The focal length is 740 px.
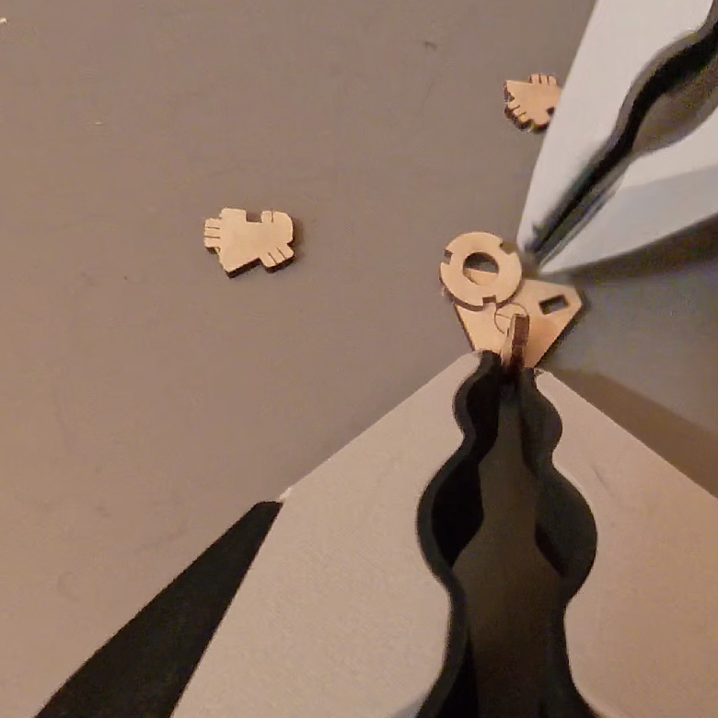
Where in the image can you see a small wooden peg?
(513, 340)

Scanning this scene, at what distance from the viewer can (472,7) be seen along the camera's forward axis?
0.195 m

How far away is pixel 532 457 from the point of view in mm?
132

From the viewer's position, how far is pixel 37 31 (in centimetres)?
17.8

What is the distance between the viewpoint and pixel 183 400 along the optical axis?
5.86 inches

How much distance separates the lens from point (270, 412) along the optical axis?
149 millimetres

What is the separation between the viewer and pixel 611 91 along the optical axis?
0.131 metres
